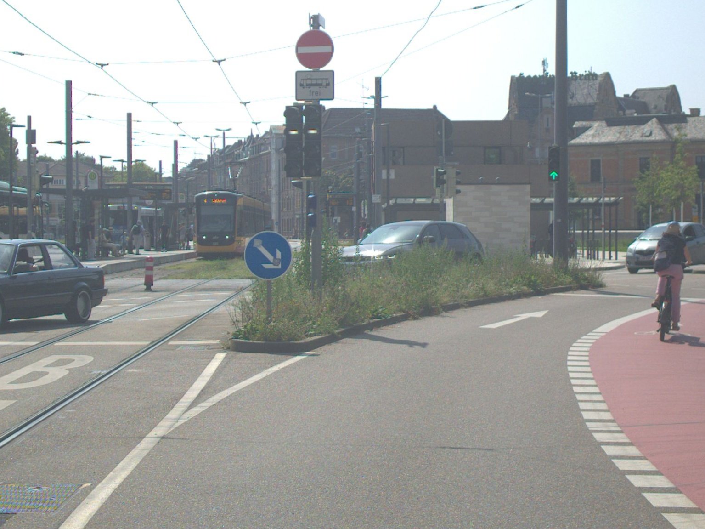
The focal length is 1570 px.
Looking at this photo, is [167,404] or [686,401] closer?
[167,404]

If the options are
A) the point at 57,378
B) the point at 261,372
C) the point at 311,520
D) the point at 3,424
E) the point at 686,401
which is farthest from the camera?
the point at 261,372

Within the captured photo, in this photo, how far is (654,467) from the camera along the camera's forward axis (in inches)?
402

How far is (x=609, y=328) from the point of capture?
2339 centimetres

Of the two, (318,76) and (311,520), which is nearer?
(311,520)

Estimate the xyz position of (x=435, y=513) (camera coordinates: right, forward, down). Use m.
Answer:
(0.44, 8.36, 1.31)

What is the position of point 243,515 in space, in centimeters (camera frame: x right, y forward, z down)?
(-56, 810, 128)

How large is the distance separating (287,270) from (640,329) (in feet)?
21.7

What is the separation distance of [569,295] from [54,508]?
25.3 m

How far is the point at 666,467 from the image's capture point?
10.2 meters

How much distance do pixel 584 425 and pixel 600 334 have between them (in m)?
10.2

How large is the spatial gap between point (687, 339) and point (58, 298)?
930 cm

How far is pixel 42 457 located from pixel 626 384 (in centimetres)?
729

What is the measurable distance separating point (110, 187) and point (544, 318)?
39.6 metres

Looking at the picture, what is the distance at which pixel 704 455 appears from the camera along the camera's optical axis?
10.9m

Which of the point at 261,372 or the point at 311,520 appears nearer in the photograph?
the point at 311,520

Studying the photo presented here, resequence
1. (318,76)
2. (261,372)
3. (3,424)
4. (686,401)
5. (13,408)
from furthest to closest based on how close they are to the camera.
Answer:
(318,76) → (261,372) → (686,401) → (13,408) → (3,424)

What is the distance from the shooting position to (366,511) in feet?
27.6

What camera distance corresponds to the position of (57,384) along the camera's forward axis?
1466cm

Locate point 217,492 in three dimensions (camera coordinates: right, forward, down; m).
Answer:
(-0.76, 8.88, 1.28)

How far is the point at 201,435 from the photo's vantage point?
1128 cm

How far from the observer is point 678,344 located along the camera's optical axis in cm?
2099

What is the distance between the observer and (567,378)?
16169 mm
